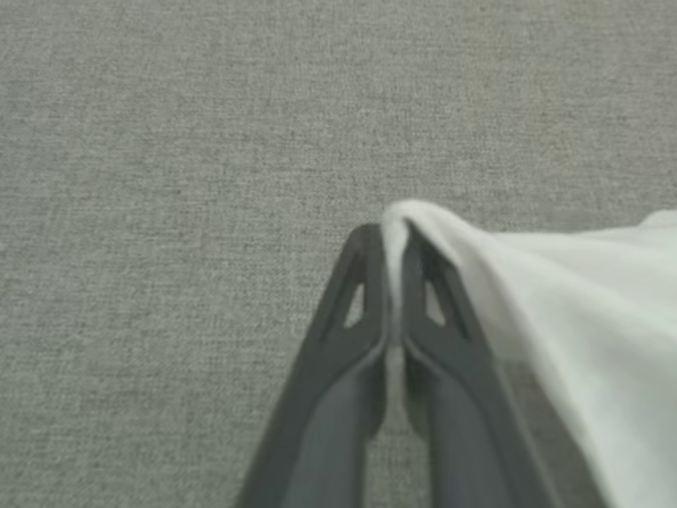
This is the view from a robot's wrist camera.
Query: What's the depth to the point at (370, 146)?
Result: ~186 mm
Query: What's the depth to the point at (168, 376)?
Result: ~153 mm
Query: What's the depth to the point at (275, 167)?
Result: ~183 mm
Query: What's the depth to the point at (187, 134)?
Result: ~190 mm
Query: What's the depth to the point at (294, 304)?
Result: ~161 mm
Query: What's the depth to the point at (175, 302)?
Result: ~162 mm
